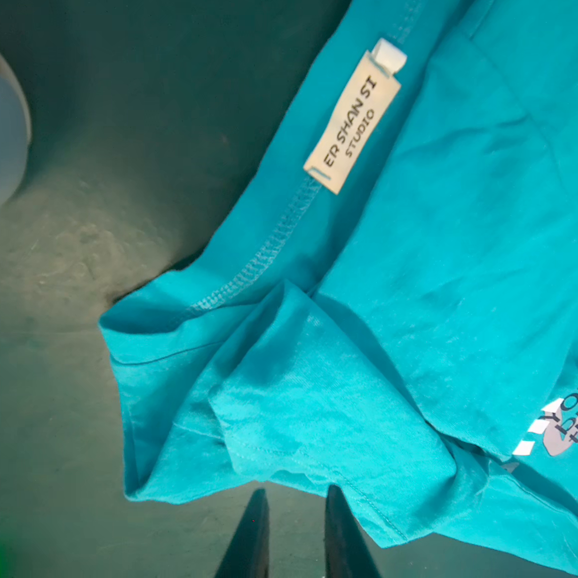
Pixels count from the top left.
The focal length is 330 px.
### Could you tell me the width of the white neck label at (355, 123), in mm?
16 millimeters

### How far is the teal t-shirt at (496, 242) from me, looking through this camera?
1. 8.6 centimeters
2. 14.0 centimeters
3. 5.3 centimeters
2. 14.0 centimeters

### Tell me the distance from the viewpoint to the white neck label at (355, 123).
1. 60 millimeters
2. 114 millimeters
2. 114 millimeters

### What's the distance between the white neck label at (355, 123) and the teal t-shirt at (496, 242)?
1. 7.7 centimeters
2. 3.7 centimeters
1. 7.7 centimeters

